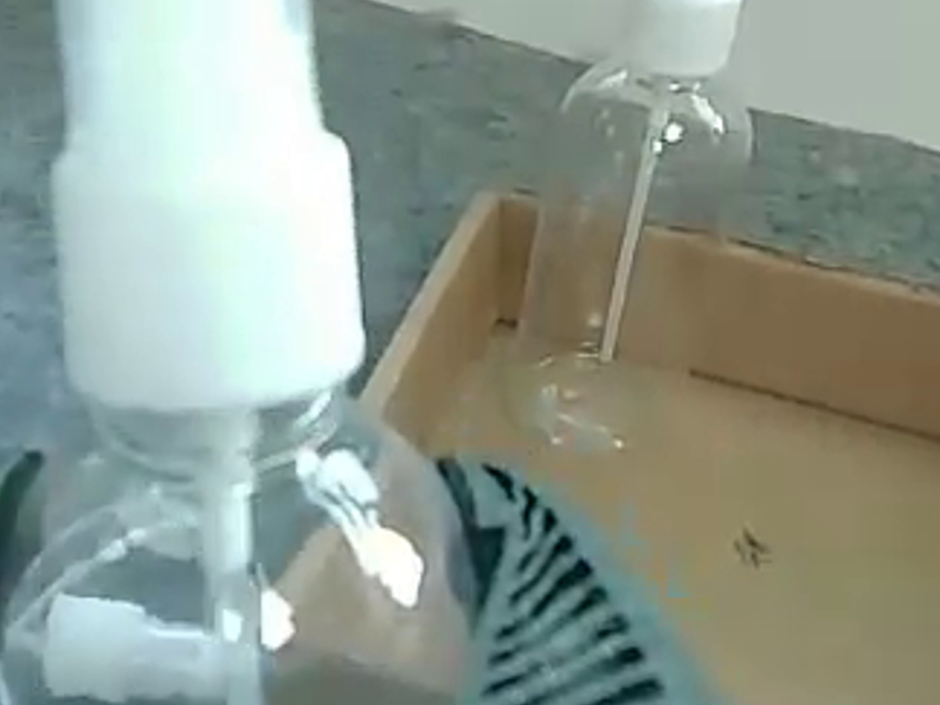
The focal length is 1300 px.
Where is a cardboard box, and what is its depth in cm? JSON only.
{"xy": [892, 500], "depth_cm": 30.5}
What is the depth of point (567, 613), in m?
0.096
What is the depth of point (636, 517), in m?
0.297
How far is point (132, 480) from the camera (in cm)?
9.9
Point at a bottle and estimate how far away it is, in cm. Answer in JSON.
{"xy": [651, 140], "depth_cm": 27.1}
